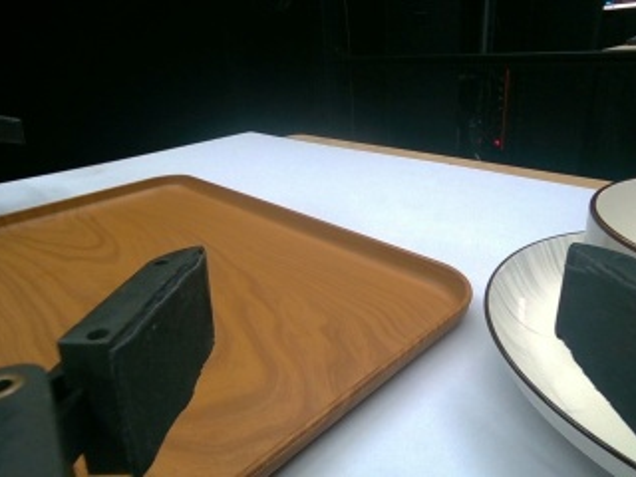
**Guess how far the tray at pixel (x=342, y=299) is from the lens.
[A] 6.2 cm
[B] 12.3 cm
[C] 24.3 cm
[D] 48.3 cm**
C

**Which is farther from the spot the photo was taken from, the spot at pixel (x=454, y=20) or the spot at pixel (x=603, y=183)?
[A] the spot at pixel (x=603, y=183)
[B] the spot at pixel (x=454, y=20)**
B

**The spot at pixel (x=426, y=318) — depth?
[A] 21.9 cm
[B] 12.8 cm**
A

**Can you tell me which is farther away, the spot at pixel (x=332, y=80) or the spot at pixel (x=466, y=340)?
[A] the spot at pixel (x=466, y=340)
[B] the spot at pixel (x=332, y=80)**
B

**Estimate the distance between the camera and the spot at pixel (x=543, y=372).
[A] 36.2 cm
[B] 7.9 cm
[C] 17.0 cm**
C

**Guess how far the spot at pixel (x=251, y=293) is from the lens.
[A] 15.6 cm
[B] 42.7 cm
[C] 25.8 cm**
C

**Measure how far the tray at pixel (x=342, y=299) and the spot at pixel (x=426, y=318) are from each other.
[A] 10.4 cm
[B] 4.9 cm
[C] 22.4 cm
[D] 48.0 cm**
B

